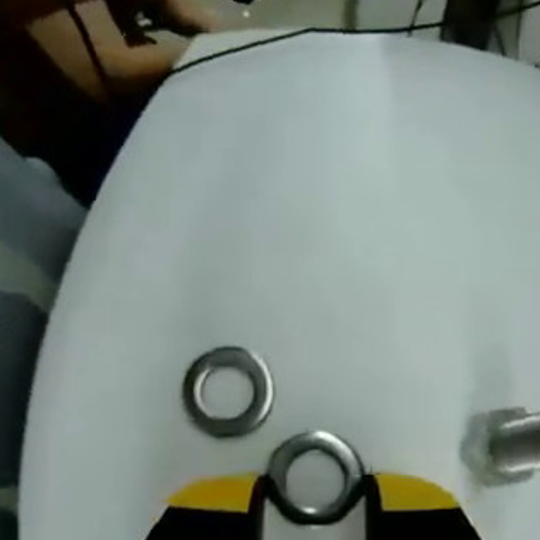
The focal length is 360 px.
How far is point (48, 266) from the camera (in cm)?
17.4
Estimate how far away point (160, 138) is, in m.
0.203
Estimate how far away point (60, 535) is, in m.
0.112
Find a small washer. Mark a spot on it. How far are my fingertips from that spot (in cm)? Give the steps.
Where the fingertips would meet: pixel (311, 484), depth ≈ 12.5 cm
Small washer: pixel (240, 360), depth ≈ 14.2 cm
Forward = object depth − fingertip depth = 14.2 − 12.5 = 1.7 cm
Right of the fingertips ≈ -2.7 cm
Down from the fingertips ≈ -4.5 cm
Straight-line distance = √(forward² + right² + down²) = √(1.7² + (-2.7)² + (-4.5)²) = 5.5 cm
